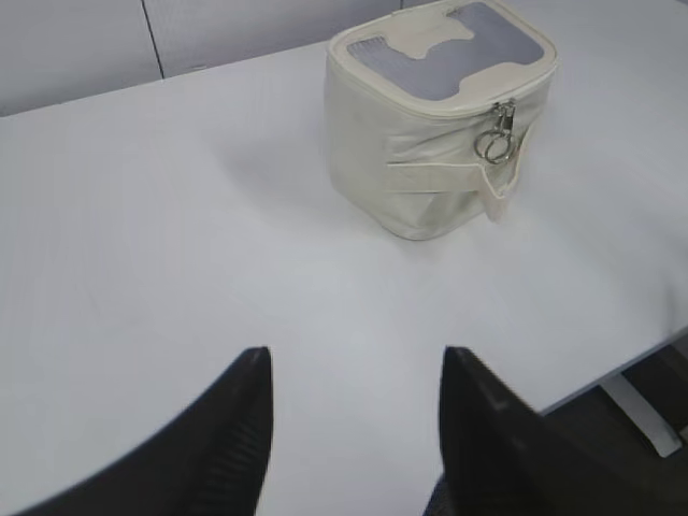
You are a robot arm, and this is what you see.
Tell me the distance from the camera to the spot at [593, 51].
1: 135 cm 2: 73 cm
2
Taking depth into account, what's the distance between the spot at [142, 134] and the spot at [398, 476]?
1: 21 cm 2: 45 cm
2
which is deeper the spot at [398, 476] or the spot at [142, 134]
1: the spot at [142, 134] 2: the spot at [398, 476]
1
